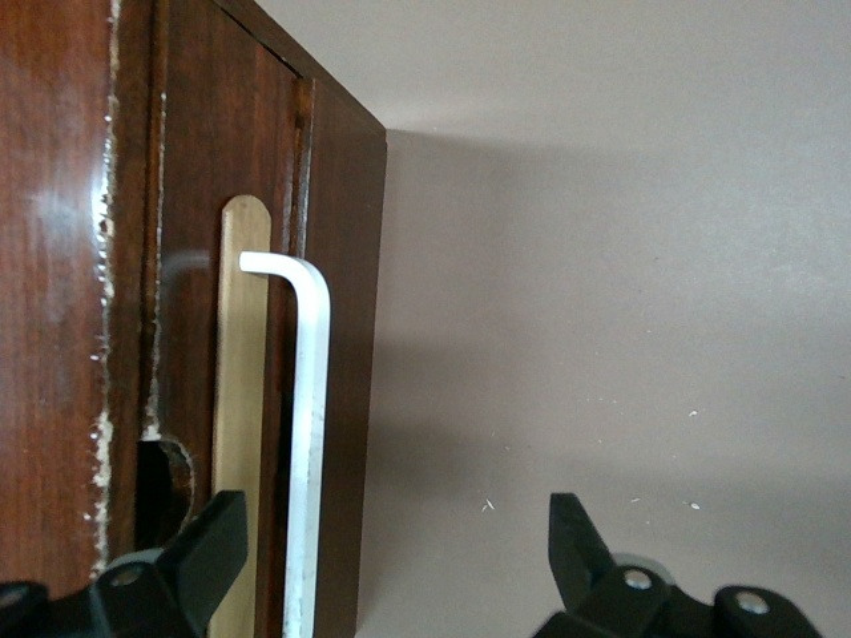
Q1. What tool-frame translation puts the tip on the handle at (309, 282) (cm)? Use signs: + is right and down and forward.
A1. -3.2, -7.5, +2.4

